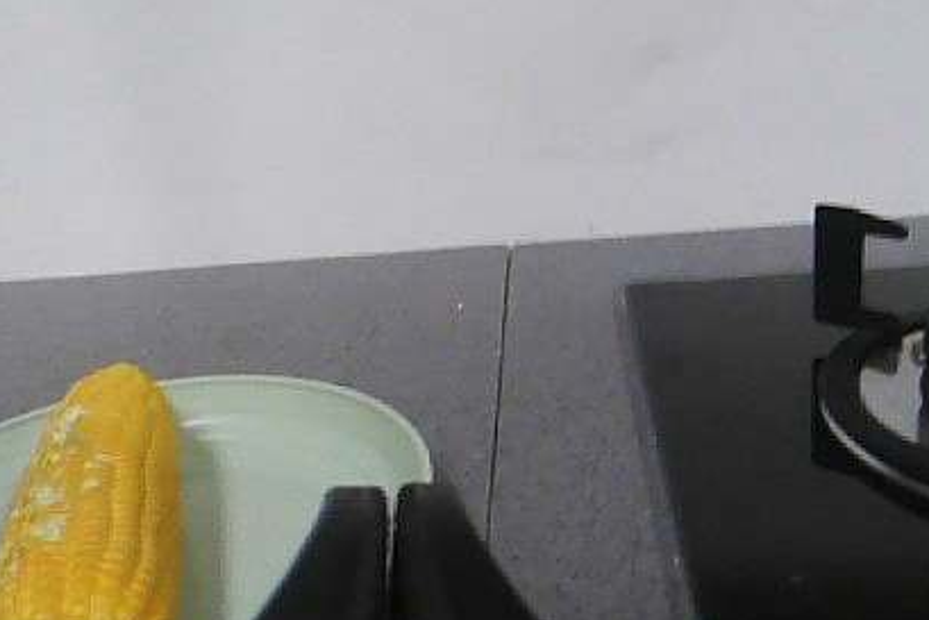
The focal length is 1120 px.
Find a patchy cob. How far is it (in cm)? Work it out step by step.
Location: (87, 530)
Endpoints: (5, 531), (183, 547)
Apparent span = √((183 − 5)² + (547 − 531)²) = 179 px
Real span ≈ 5.0 cm
Distance = focal length × real span / apparent span = 1120 × 5.0 / 179 = 31.3 cm
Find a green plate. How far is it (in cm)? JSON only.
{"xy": [282, 462], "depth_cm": 38.1}
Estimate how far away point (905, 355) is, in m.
0.41
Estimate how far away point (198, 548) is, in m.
0.35
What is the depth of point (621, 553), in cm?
32.4
